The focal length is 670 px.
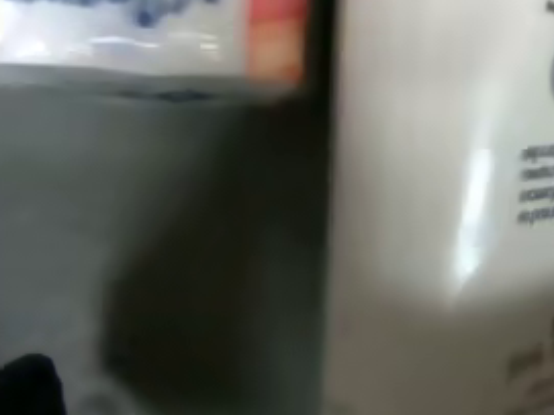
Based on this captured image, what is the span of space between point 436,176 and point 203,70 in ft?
0.100

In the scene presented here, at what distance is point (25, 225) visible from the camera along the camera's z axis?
0.367ft

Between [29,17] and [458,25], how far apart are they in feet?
0.160

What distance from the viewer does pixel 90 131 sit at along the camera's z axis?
0.107 meters

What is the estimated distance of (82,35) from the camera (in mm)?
79

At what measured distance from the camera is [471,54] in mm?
63

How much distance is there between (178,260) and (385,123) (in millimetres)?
51

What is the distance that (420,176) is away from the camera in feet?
0.218

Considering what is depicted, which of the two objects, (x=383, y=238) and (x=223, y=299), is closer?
(x=383, y=238)

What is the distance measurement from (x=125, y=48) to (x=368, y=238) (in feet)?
0.116

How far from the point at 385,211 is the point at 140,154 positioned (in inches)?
1.98

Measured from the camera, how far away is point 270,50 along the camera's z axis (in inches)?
3.14

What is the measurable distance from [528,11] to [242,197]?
55 mm

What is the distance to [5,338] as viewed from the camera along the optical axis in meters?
0.116

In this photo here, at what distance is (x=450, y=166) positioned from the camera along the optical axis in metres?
0.065

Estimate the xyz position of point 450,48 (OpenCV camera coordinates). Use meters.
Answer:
(0.017, -0.016, 0.063)

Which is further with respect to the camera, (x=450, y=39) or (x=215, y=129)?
(x=215, y=129)

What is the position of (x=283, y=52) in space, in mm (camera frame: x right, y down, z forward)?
(1, -19, 81)

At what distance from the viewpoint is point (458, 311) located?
68mm

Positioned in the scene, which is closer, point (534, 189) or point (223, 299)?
point (534, 189)

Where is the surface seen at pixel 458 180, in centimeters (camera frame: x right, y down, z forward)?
(1.8, -0.3, 6.5)
